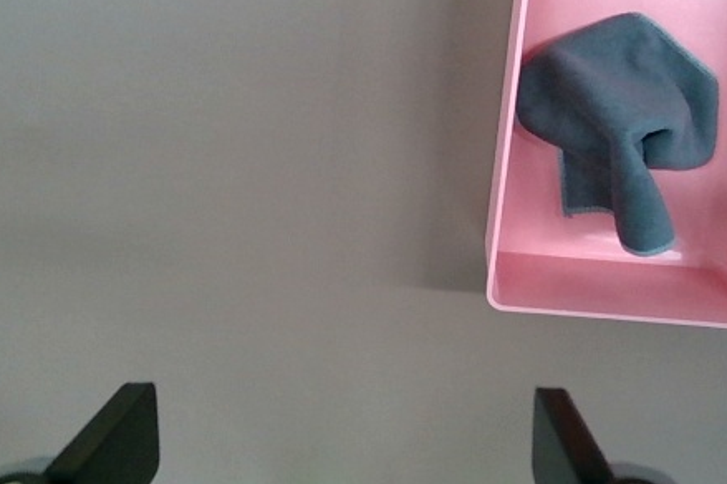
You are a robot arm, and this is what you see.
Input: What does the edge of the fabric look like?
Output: It has a stitched border running along it.
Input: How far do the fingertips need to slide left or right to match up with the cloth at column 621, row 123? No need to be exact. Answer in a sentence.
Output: The lateral move that lines the hand up with the cloth at column 621, row 123 is 18cm to the right.
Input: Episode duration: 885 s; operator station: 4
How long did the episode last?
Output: 885 s
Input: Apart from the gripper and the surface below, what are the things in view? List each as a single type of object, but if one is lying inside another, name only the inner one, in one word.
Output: Cloth
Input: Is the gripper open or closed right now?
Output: It is open.
